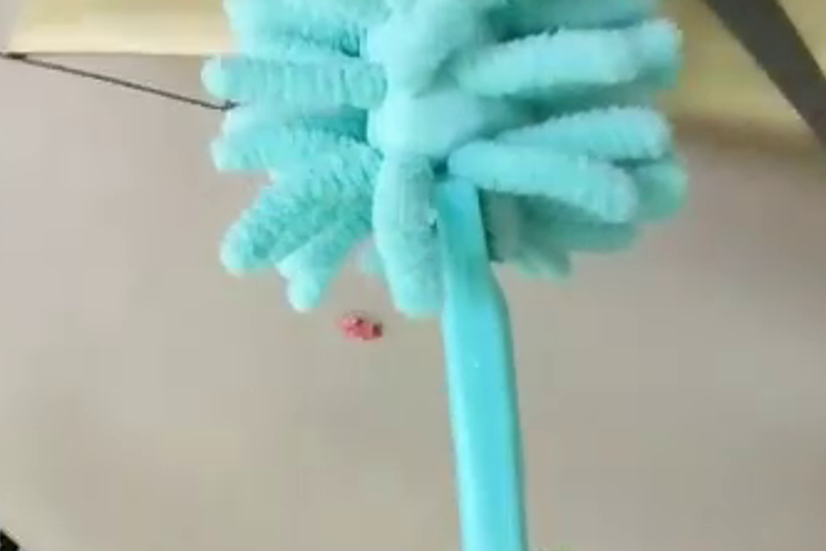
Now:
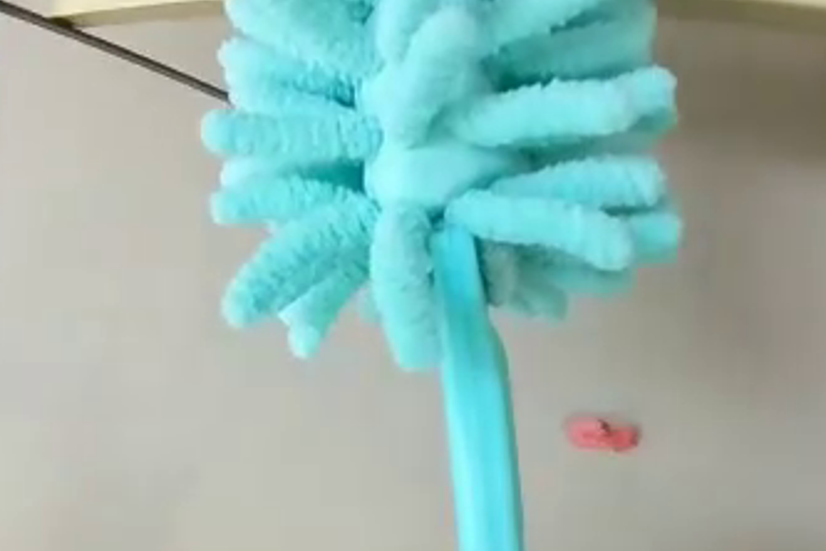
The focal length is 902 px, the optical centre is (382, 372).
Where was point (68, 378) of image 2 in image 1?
[37, 274]
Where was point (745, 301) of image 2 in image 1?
hidden
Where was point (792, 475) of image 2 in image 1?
hidden
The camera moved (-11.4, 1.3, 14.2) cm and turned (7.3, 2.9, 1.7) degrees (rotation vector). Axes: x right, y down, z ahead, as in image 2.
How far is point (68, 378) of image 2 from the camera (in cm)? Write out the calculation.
In image 1: (37, 274)
Lens distortion: too large to triangulate
Depth by eye ~ 49.9 cm
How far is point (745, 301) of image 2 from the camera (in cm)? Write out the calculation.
In image 1: hidden, so can't triangulate
Depth by eye ~ 29.0 cm
